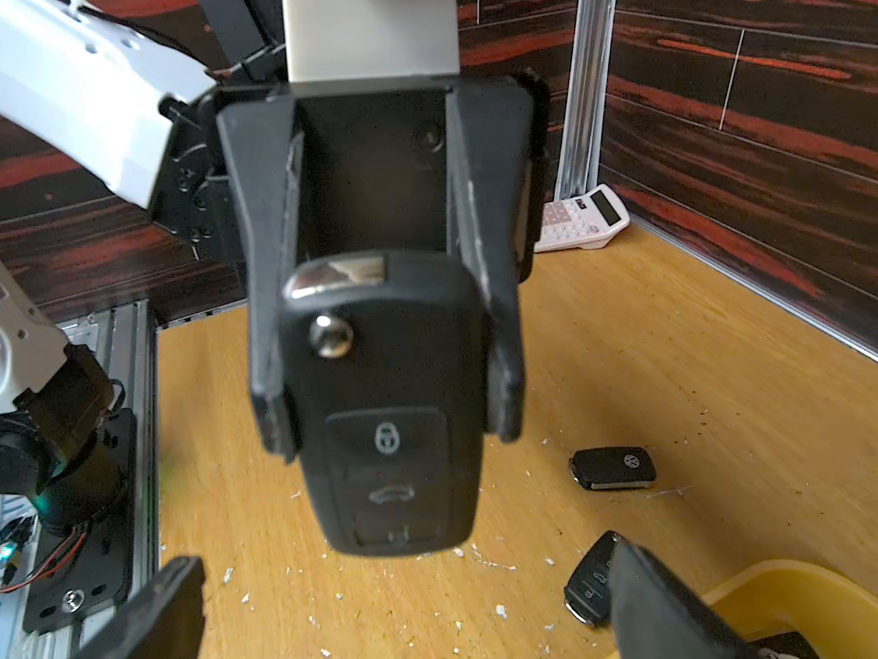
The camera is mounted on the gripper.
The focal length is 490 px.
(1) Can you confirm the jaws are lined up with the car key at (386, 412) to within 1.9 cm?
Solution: No.
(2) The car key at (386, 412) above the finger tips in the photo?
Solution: Yes.
